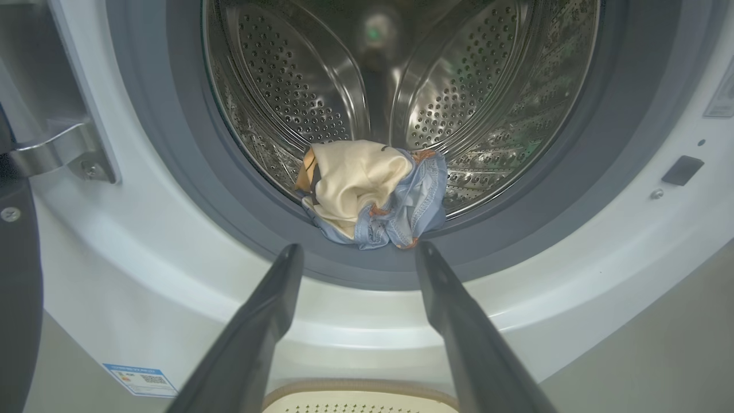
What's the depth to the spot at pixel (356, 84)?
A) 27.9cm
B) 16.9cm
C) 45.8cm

C) 45.8cm

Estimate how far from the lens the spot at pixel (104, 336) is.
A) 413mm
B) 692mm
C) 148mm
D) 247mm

D) 247mm

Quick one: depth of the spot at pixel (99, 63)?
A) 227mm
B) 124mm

B) 124mm

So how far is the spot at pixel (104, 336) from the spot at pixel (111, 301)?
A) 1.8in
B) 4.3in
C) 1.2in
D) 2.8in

D) 2.8in

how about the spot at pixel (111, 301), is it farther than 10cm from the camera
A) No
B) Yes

B) Yes

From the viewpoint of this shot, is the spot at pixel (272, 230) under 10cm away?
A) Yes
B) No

B) No

